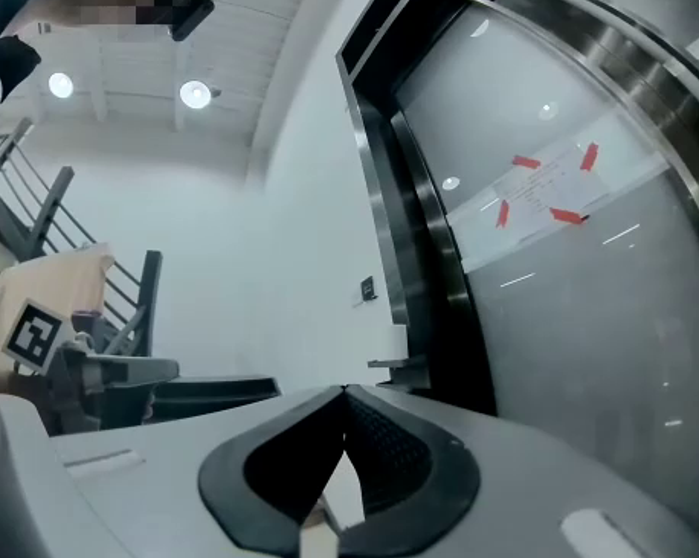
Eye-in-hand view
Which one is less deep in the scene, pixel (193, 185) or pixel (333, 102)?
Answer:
pixel (333, 102)
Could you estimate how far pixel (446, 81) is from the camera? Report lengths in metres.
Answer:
0.81
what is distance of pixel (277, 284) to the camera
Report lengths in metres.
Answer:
2.31
